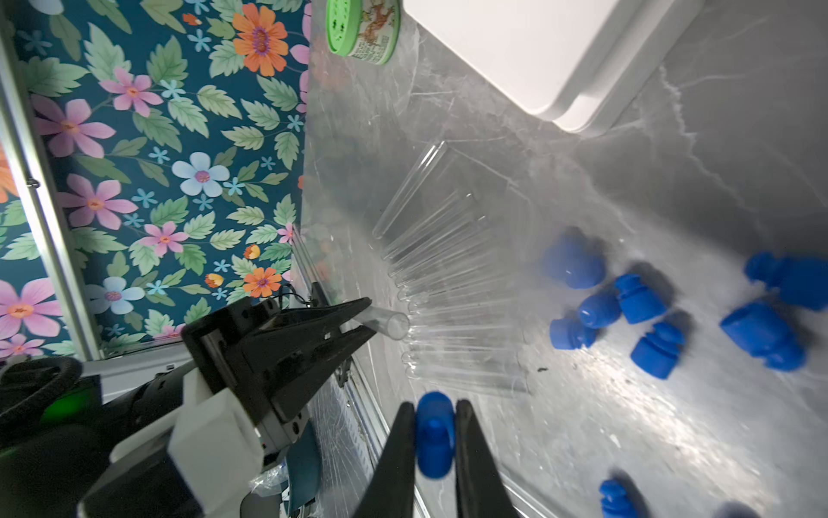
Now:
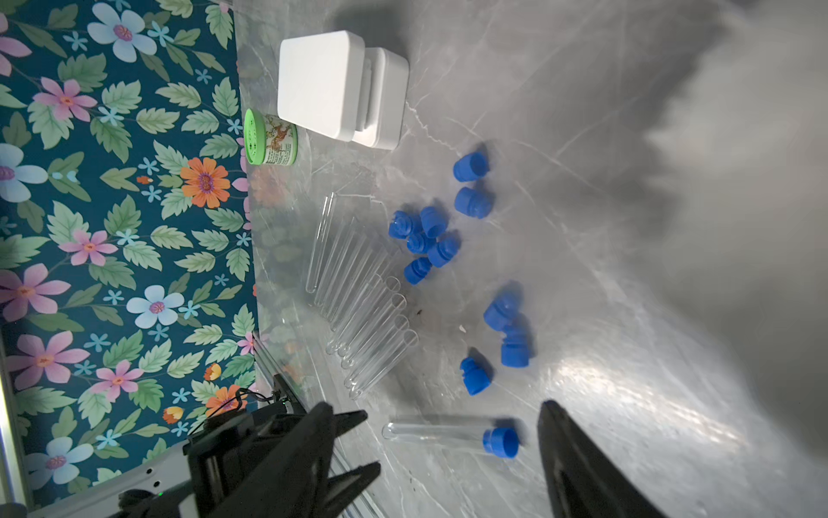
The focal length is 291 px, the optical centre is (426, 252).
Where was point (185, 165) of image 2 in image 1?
[239, 10]
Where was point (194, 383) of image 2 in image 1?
[234, 258]
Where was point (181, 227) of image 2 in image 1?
[230, 92]
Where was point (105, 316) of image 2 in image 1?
[151, 174]
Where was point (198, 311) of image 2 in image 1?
[242, 190]
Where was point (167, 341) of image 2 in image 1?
[211, 212]
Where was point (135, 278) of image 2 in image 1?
[180, 140]
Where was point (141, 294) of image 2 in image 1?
[187, 159]
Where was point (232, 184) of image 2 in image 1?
[290, 50]
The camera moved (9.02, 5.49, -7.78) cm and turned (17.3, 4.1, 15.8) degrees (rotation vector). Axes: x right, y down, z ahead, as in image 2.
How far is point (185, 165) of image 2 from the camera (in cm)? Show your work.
In image 1: (239, 10)
Lens distortion: small, but non-square pixels can throw off triangulation
Depth ≈ 63.3 cm
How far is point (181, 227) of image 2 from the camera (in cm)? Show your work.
In image 1: (230, 92)
Lens distortion: small, but non-square pixels can throw off triangulation
Depth ≈ 64.4 cm
